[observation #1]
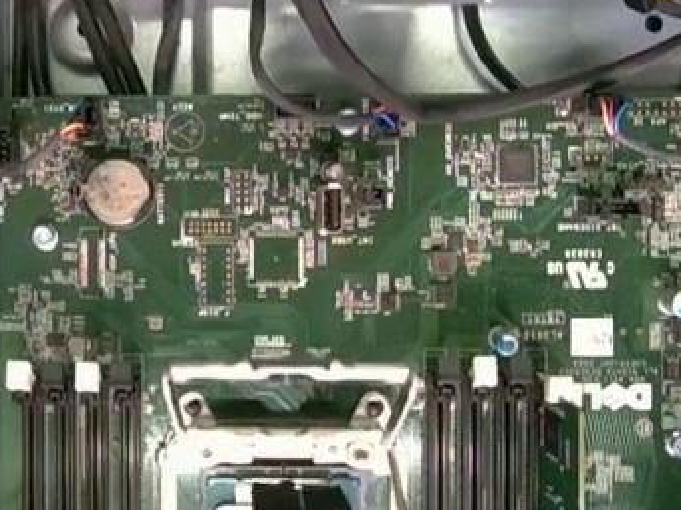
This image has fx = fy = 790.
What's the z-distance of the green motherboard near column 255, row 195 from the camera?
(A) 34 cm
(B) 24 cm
(B) 24 cm
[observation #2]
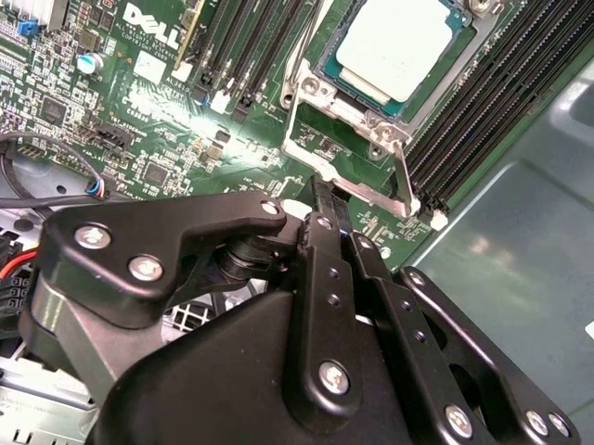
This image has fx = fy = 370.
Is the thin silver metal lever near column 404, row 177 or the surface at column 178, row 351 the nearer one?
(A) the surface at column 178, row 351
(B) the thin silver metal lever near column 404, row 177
(A) the surface at column 178, row 351
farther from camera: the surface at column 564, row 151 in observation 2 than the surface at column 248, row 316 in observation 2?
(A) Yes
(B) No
(A) Yes
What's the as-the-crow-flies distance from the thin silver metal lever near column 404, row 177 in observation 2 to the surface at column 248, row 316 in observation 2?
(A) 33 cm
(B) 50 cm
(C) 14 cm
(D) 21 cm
(C) 14 cm
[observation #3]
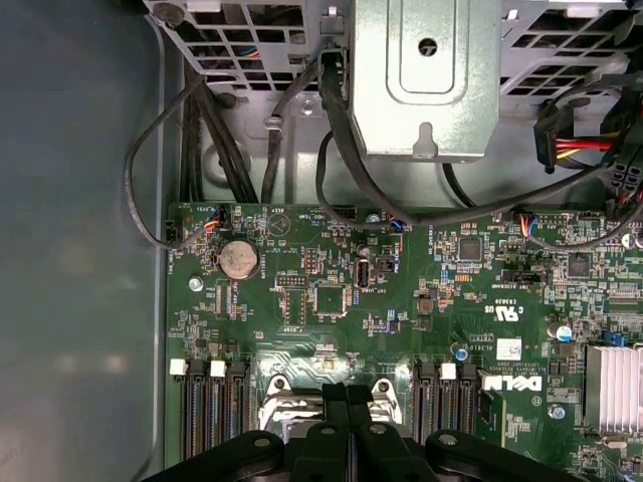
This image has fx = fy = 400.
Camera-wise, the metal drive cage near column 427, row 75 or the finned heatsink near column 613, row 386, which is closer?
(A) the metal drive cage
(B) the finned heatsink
(A) the metal drive cage
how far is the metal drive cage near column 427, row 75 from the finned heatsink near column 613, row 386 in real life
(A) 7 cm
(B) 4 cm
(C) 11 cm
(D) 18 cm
(D) 18 cm
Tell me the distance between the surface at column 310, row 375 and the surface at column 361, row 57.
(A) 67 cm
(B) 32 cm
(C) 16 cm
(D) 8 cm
(C) 16 cm
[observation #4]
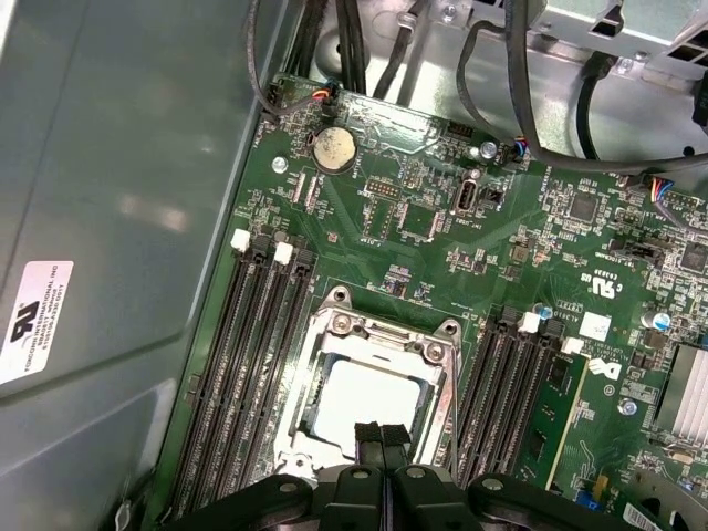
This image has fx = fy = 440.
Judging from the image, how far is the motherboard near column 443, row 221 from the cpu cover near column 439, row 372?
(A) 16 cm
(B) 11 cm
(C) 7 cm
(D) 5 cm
(C) 7 cm
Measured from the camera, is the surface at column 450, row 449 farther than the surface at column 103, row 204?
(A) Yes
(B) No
(A) Yes
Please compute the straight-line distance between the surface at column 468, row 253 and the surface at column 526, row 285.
3 cm
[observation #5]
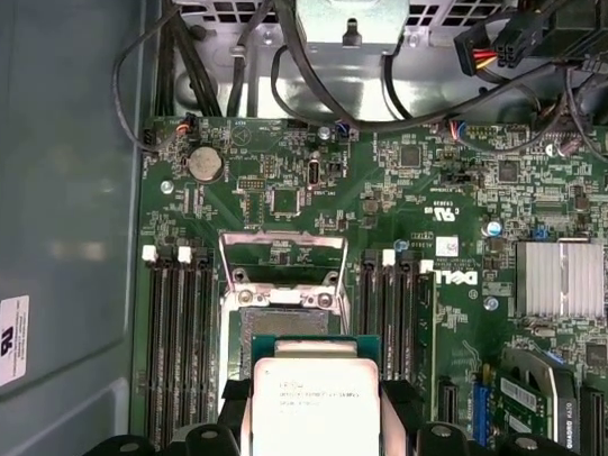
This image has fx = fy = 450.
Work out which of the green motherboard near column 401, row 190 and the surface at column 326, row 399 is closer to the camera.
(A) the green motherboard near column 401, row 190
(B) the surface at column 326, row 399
(B) the surface at column 326, row 399
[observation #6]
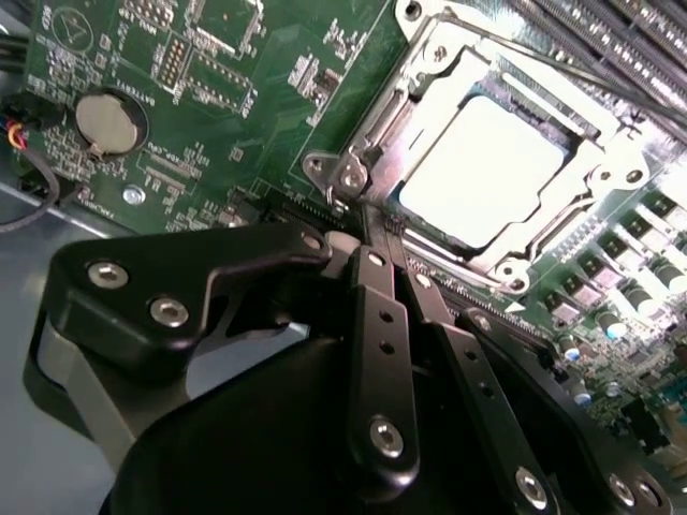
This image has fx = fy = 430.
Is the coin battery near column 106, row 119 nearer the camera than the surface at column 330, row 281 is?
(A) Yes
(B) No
(B) No
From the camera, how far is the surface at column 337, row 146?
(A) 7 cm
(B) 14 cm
(B) 14 cm
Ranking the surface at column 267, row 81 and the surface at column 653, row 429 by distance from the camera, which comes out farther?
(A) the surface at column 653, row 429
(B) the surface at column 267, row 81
(A) the surface at column 653, row 429
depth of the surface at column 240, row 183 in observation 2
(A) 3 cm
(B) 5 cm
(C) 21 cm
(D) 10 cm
(C) 21 cm
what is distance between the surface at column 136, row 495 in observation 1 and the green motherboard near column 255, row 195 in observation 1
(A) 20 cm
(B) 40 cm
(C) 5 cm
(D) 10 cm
(D) 10 cm
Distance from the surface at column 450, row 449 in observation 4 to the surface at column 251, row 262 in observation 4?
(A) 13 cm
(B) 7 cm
(A) 13 cm
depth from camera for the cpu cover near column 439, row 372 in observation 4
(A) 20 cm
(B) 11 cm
(A) 20 cm
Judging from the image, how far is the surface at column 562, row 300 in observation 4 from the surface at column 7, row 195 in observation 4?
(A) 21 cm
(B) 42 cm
(A) 21 cm
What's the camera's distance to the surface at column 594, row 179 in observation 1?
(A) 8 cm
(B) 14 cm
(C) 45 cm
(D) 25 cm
(D) 25 cm
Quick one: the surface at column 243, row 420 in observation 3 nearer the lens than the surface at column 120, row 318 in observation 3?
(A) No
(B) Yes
(A) No
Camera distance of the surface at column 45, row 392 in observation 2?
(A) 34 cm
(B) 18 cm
(B) 18 cm
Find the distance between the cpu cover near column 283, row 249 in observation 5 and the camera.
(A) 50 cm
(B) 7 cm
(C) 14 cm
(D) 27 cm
(D) 27 cm
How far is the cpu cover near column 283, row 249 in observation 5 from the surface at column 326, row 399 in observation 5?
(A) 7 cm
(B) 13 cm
(B) 13 cm
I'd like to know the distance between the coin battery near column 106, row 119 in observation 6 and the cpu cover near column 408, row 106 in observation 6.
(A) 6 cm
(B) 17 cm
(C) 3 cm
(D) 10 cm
(D) 10 cm
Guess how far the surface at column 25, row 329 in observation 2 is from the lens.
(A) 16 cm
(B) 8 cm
(B) 8 cm
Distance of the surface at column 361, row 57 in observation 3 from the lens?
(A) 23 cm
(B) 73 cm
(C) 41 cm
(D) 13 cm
(D) 13 cm
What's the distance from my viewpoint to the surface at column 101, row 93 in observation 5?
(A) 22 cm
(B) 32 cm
(A) 22 cm
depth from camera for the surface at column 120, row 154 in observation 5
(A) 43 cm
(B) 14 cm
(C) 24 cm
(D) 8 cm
(C) 24 cm
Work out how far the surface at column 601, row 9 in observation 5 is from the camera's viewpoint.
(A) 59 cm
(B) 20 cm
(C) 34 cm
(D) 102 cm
(B) 20 cm
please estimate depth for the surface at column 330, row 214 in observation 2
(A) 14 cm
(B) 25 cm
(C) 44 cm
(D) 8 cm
(A) 14 cm
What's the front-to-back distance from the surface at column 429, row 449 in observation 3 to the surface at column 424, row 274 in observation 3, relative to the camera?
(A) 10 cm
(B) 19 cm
(A) 10 cm
